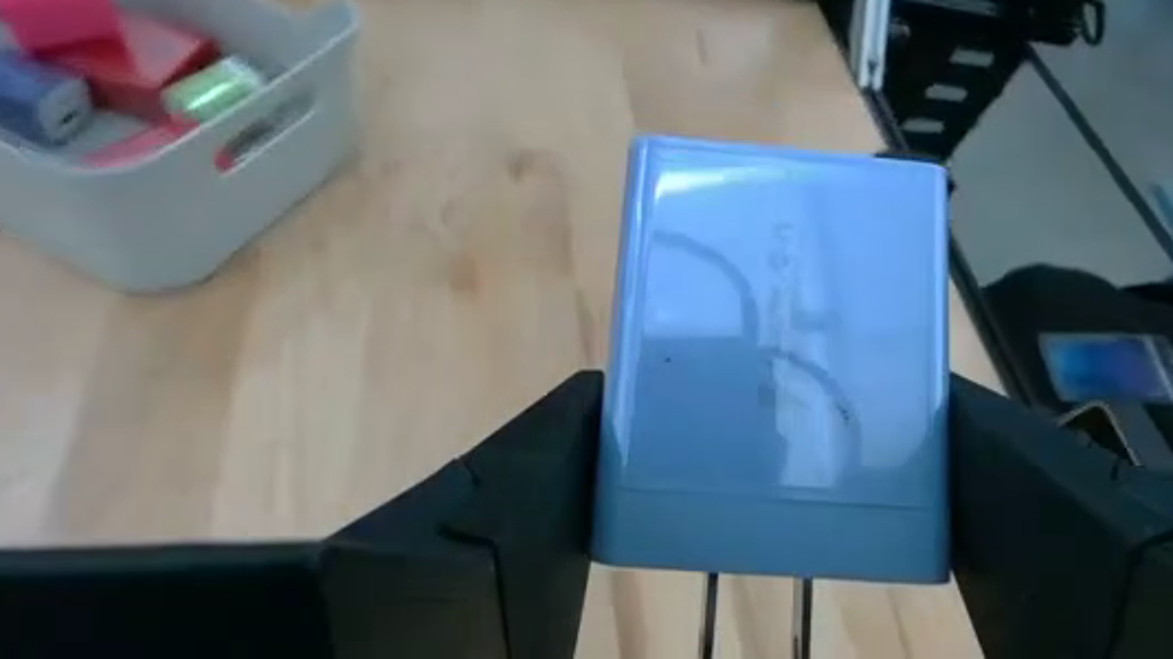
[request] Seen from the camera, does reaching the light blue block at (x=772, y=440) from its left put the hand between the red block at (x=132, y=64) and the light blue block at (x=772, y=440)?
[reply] yes
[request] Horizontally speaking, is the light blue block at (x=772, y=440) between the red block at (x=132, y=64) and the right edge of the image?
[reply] yes
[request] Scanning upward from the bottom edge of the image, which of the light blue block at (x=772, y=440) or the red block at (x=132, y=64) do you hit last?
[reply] the red block
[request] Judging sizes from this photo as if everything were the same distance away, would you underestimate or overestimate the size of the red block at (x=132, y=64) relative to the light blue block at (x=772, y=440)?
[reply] underestimate
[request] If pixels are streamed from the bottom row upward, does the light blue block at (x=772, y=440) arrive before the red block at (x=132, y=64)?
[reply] yes
